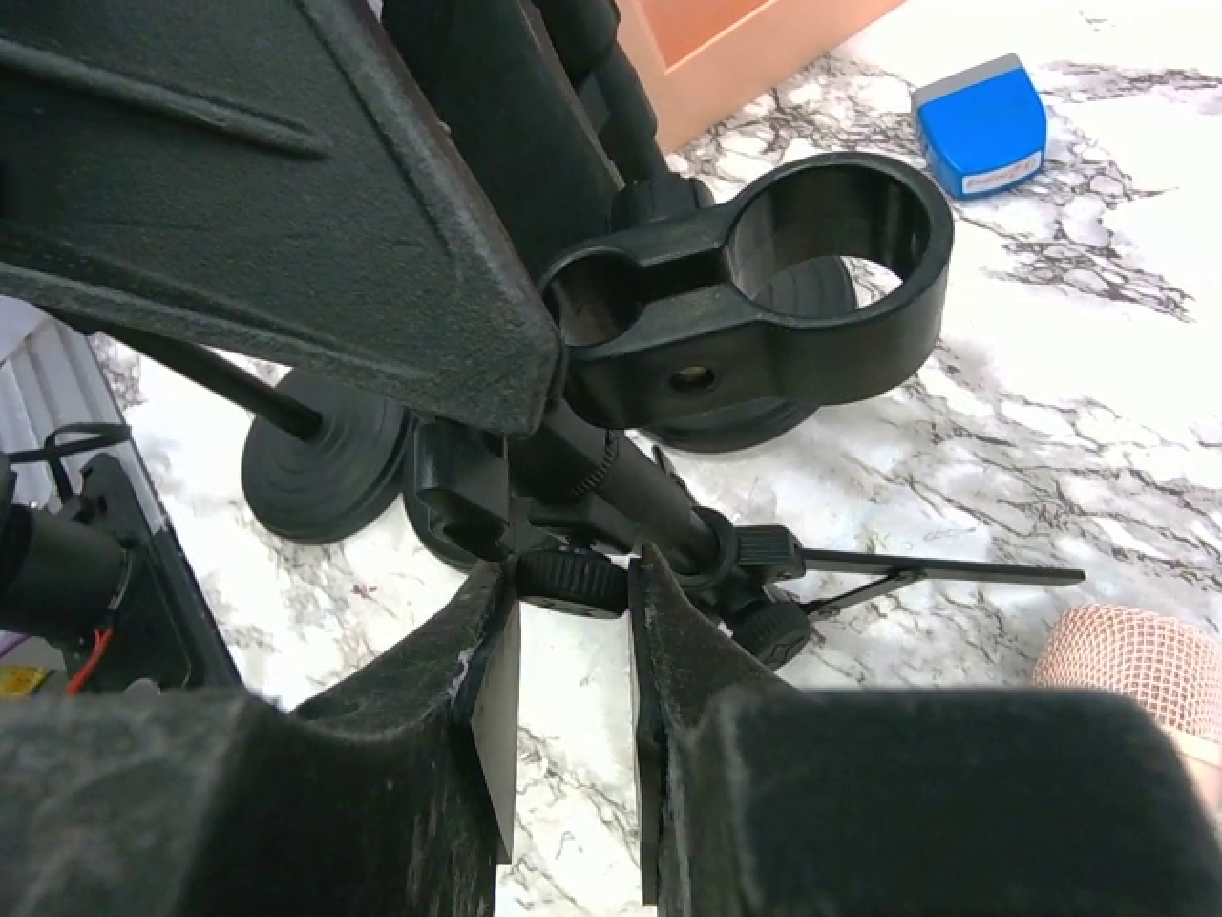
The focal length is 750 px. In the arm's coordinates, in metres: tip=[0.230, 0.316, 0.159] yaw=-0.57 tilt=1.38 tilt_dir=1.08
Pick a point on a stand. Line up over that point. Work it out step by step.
Stand: pixel (573, 574)
Where the gripper would land: (587, 562)
Gap right in the image ≈ 0.005 m
Gap up in the image ≈ -0.008 m
Image right, in the arm's axes = (cos(yaw), sin(yaw)) = (cos(-0.57), sin(-0.57)) = (0.842, -0.540)
Image up, in the arm's axes = (-sin(yaw), cos(yaw)) = (0.540, 0.842)
Move = gap right * image right + gap up * image up = 0.005 * (0.842, -0.540) + (-0.008) * (0.540, 0.842) = (0.000, -0.009) m
New position = tip + move = (0.230, 0.316) + (0.000, -0.009) = (0.230, 0.307) m
Distance to move = sqrt(0.000^2 + (-0.009)^2) = 0.009 m
Already lined up (within 0.02 m)? 0.009 < 0.02, so yes
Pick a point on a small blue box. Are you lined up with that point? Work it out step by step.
Small blue box: pixel (978, 125)
Where the gripper would land: (587, 562)
Gap right in the image ≈ 0.119 m
Gap up in the image ≈ 0.207 m
Image right, in the arm's axes = (cos(yaw), sin(yaw)) = (cos(-0.57), sin(-0.57)) = (0.842, -0.540)
Image up, in the arm's axes = (-sin(yaw), cos(yaw)) = (0.540, 0.842)
Move = gap right * image right + gap up * image up = 0.119 * (0.842, -0.540) + 0.207 * (0.540, 0.842) = (0.212, 0.110) m
New position = tip + move = (0.230, 0.316) + (0.212, 0.110) = (0.442, 0.426) m
Distance to move = sqrt(0.212^2 + 0.110^2) = 0.239 m
Lined up (within 0.02 m)? 0.239 >= 0.02, so no
